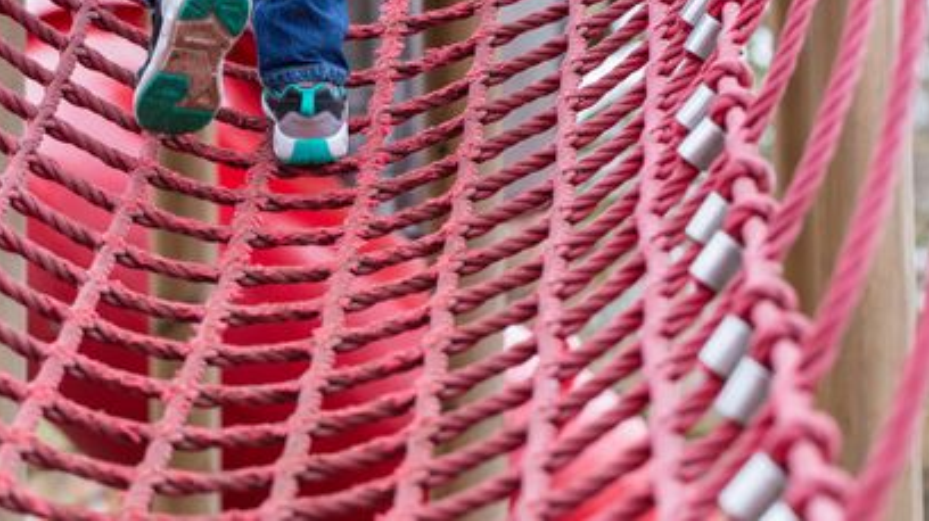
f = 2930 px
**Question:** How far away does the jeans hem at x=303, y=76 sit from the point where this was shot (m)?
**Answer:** 3.09 meters

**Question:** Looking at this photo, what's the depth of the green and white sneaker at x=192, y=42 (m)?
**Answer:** 2.87 meters

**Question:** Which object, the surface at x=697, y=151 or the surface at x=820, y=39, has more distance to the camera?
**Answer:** The surface at x=820, y=39

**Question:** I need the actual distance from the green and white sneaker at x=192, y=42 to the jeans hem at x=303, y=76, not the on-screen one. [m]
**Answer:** 0.25 meters

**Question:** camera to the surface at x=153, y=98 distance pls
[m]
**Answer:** 2.95 meters

